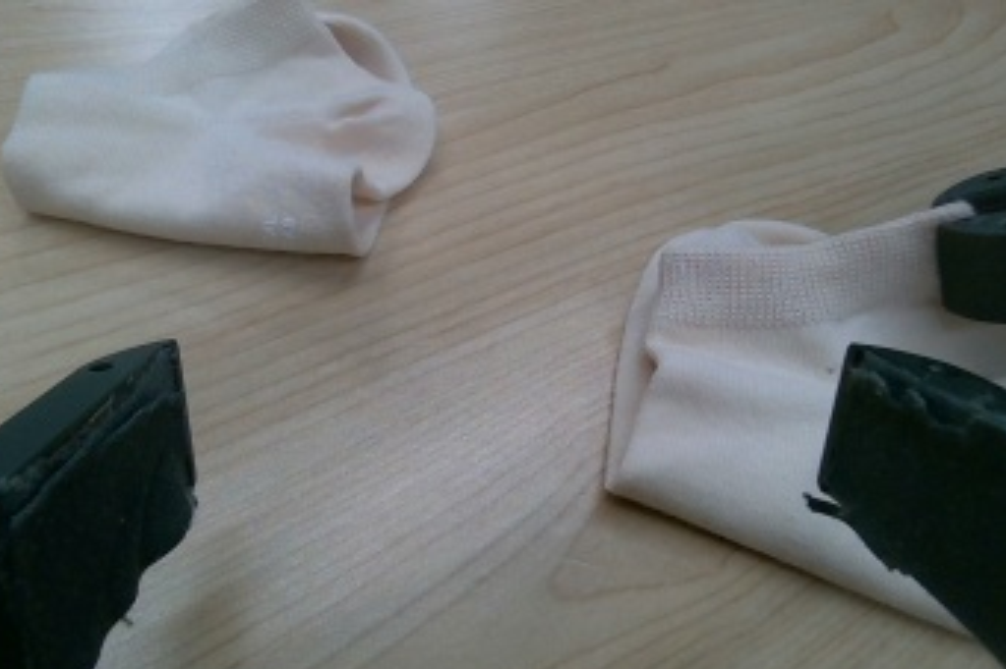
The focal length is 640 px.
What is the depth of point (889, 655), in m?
0.116
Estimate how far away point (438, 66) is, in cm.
21.0
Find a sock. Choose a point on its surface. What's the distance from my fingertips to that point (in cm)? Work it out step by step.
Where the fingertips would meet: at (494, 396), depth ~ 11.4 cm
Sock: at (246, 142), depth ~ 15.4 cm
Forward = object depth - fingertip depth = 15.4 - 11.4 = 4.0 cm
Right of the fingertips ~ -5.6 cm
Down from the fingertips ~ -5.9 cm
Distance = sqrt(forward**2 + right**2 + down**2) = sqrt(4.0**2 + (-5.6)**2 + (-5.9)**2) = 9.1 cm
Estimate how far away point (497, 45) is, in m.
0.222
